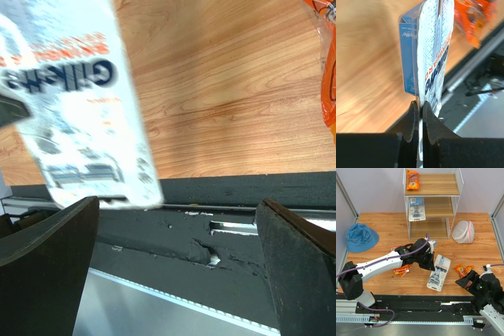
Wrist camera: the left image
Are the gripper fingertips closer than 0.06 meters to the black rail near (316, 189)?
No
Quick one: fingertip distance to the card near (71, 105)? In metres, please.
0.117 meters
